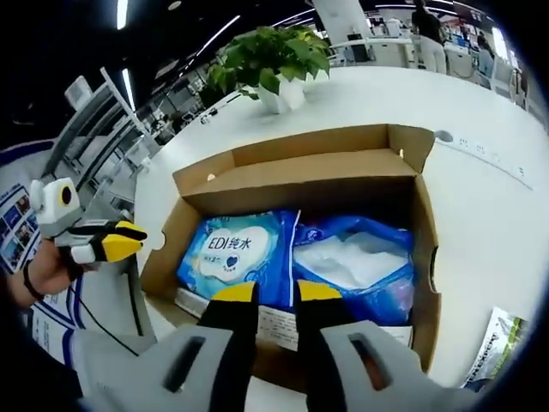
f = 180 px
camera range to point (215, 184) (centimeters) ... 24.8
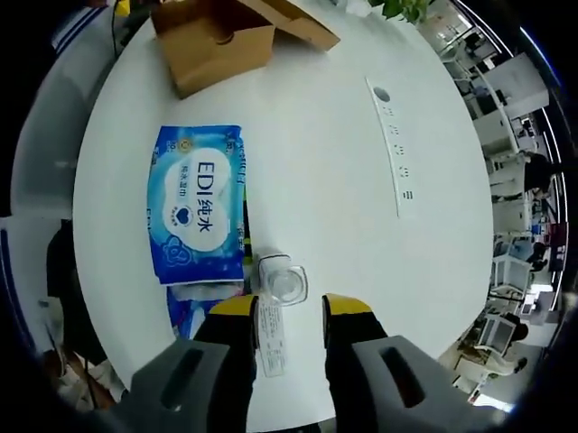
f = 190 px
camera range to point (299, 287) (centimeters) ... 11.4
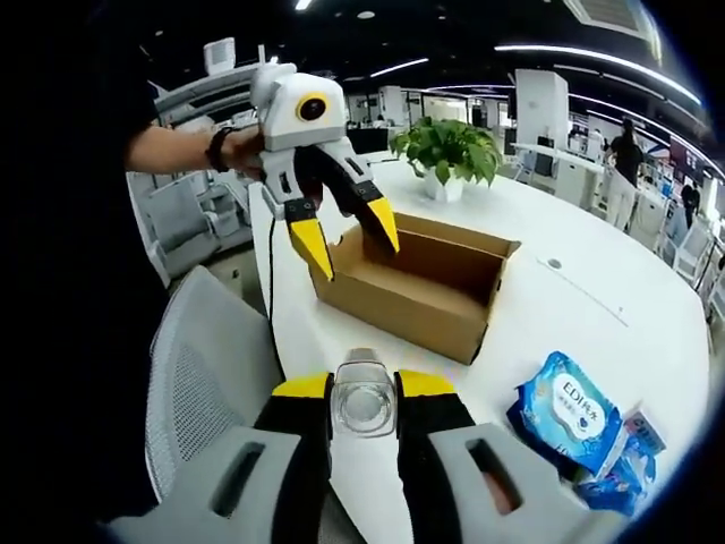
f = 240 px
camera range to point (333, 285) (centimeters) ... 37.8
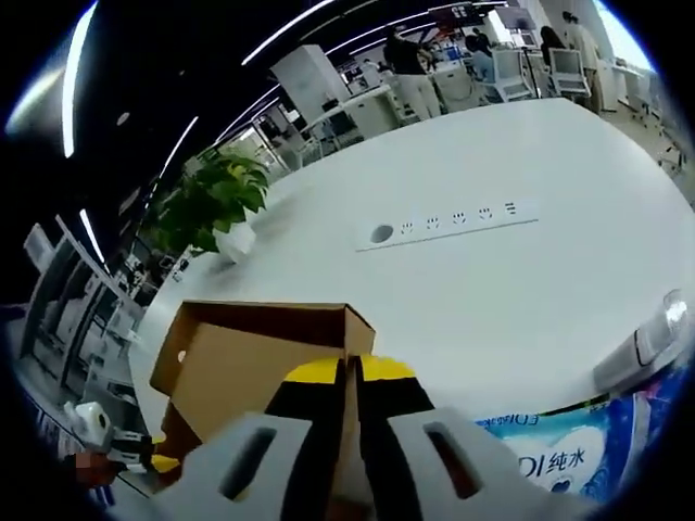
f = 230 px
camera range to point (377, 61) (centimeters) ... 393.6
